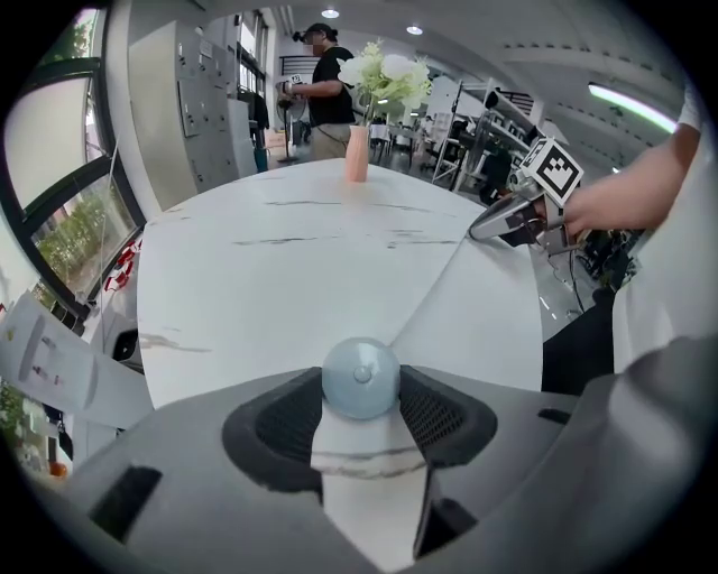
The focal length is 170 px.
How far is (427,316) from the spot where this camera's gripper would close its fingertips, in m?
0.072

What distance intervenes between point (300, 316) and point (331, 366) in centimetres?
5.7

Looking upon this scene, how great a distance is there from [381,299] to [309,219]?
0.564 feet

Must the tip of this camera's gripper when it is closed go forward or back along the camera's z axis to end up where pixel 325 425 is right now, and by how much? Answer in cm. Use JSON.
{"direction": "back", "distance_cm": 2.3}

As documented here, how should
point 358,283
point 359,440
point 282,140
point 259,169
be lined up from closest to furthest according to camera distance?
1. point 359,440
2. point 358,283
3. point 259,169
4. point 282,140

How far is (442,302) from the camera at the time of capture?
0.528ft

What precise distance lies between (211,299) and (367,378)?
159mm

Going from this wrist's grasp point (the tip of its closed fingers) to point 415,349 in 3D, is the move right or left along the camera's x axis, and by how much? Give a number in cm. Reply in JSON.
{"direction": "right", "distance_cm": 3.8}

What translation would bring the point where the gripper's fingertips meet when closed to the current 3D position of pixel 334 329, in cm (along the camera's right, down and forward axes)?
(-2.6, -1.8, 2.2)

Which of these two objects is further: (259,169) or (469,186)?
(469,186)

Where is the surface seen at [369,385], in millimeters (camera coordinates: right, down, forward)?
(7, 58, 90)

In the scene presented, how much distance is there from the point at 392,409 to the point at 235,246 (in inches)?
9.45

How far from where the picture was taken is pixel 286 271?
0.549ft

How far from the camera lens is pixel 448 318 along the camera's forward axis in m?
0.149

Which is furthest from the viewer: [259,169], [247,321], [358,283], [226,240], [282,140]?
[282,140]

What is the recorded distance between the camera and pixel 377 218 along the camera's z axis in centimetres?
26.3

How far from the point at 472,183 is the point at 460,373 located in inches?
150.15

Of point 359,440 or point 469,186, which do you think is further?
point 469,186

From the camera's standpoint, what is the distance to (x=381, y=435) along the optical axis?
0.085 meters

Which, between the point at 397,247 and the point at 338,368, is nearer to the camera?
the point at 338,368

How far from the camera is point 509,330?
0.144 m

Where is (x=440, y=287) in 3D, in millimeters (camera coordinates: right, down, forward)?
(90, 3, 174)

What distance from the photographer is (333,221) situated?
0.242 m

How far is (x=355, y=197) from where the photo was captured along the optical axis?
1.024ft

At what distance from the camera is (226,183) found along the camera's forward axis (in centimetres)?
128.5

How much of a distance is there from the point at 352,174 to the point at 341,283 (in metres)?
0.344

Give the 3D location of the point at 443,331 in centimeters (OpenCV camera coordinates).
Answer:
(7.7, 4.1, 13.9)
